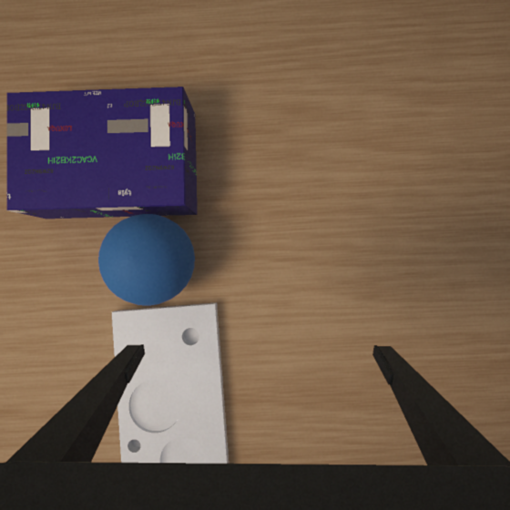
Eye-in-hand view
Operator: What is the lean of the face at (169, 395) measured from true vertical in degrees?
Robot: 90
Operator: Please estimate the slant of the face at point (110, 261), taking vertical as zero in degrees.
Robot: 64
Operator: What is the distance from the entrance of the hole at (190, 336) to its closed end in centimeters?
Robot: 0.8
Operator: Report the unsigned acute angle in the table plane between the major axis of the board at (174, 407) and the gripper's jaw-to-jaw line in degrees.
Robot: 85
